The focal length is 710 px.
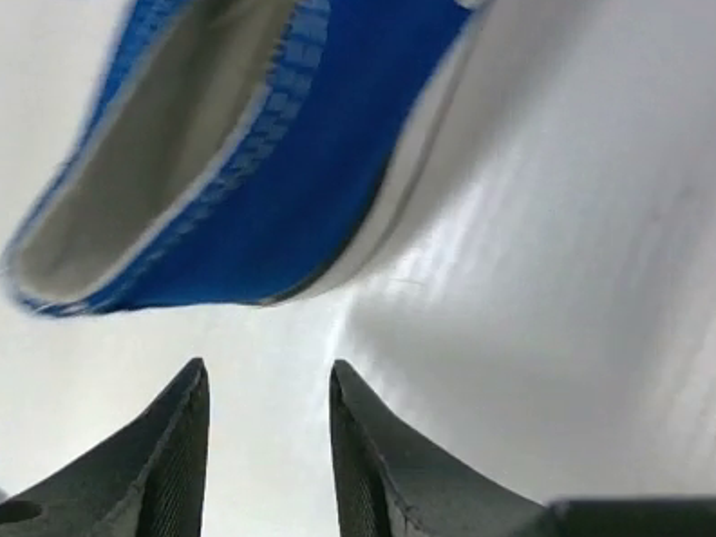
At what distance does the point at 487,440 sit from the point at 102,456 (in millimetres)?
103

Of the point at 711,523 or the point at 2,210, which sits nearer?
the point at 711,523

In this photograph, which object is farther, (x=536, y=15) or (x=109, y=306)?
(x=536, y=15)

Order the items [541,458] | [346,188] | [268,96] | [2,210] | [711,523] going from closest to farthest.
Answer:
[711,523], [268,96], [346,188], [541,458], [2,210]

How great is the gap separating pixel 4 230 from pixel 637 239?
0.631 feet

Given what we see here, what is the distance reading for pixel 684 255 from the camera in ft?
0.499

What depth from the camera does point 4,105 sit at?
0.733ft

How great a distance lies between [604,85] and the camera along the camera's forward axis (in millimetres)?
155

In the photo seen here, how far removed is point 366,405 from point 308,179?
0.042 m

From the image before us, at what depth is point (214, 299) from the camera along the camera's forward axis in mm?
140

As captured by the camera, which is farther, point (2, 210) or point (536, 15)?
point (2, 210)

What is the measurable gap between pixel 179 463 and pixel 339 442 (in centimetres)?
3.6

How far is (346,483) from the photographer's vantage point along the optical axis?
0.112 metres

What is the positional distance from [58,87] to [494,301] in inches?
5.84

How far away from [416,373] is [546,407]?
0.031 meters

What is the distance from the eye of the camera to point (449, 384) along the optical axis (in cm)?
17.3

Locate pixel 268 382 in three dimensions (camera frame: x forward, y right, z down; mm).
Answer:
(192, -25, 31)

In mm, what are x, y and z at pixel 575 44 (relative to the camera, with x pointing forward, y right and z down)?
(157, 46, -48)

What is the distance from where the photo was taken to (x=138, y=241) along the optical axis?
119 mm

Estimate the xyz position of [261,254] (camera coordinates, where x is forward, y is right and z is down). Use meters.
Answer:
(0.136, -0.019, -0.003)

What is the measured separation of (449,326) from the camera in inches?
6.76

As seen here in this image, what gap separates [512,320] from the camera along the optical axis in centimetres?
16.6

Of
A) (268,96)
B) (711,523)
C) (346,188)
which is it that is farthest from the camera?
(346,188)
